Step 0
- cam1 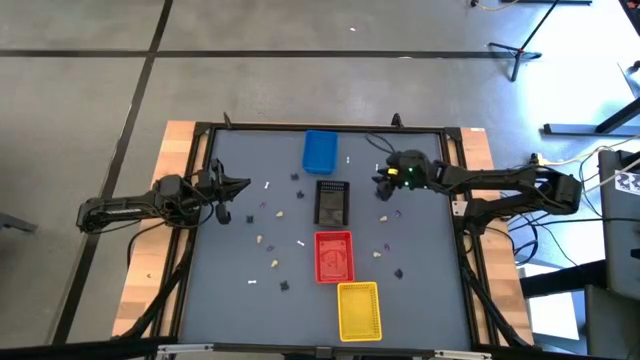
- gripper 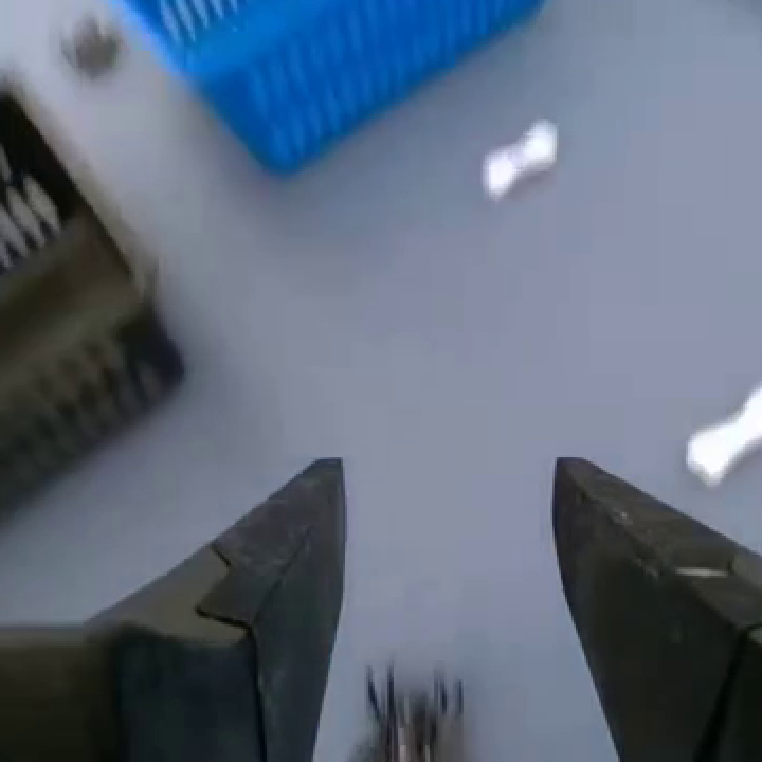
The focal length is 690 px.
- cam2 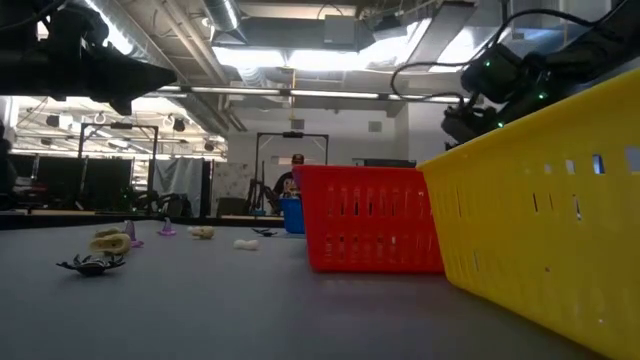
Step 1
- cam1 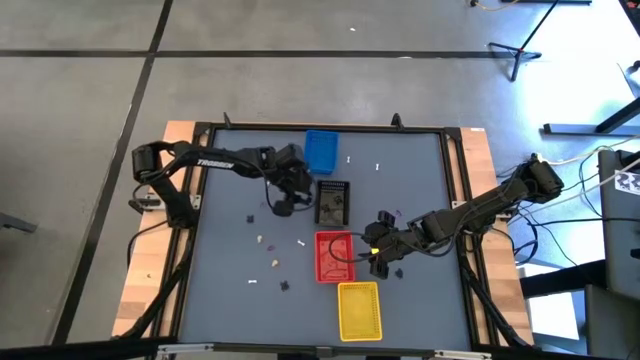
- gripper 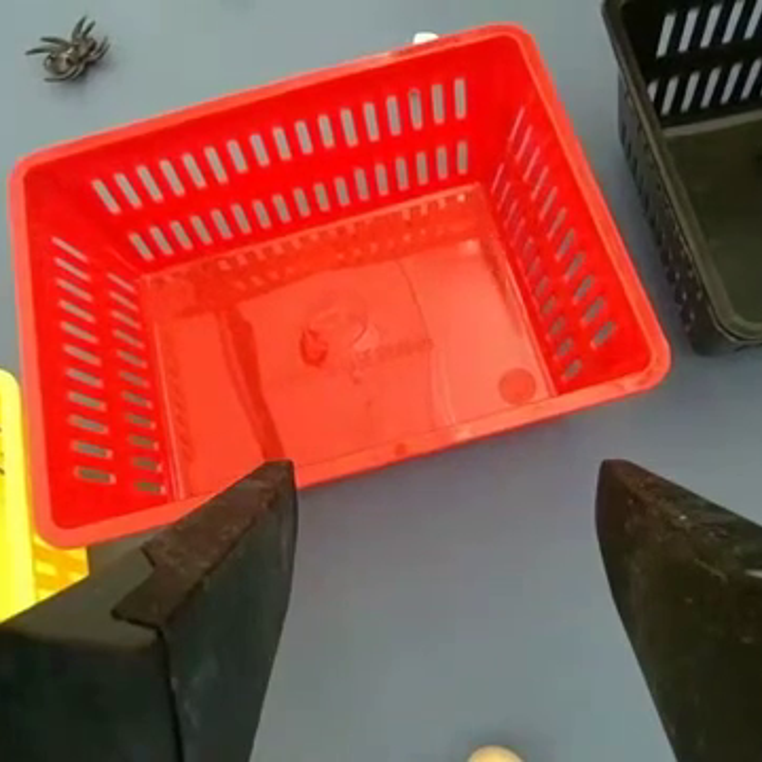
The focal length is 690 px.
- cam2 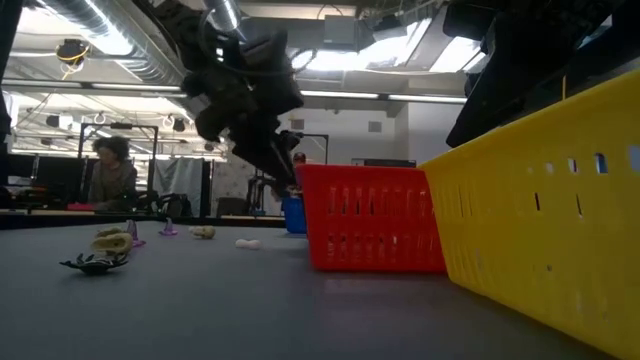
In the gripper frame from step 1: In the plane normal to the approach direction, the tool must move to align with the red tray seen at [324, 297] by 3.1 centimeters left and 0.2 centimeters up.
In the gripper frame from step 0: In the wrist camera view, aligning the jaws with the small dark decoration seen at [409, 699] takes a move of 0.5 centimeters left and 6.8 centimeters down.
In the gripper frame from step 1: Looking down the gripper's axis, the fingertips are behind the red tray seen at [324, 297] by 12.9 centimeters.
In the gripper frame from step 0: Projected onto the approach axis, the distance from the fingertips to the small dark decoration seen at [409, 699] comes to 2.6 centimeters.
